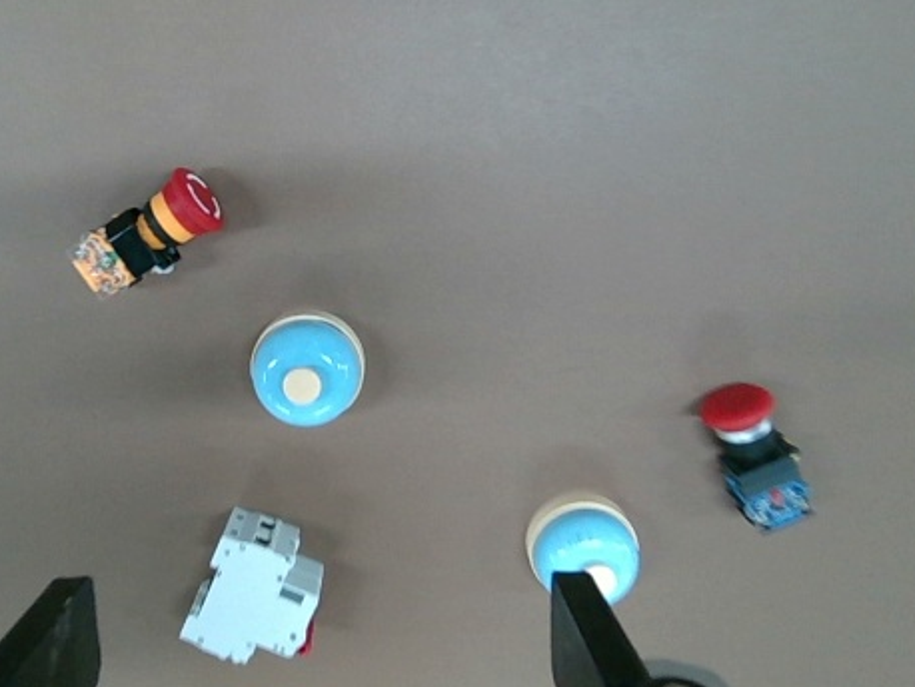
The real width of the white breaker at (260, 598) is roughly 6.2cm.
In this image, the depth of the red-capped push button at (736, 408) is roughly 41.7cm.
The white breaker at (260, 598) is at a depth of 44.1cm.
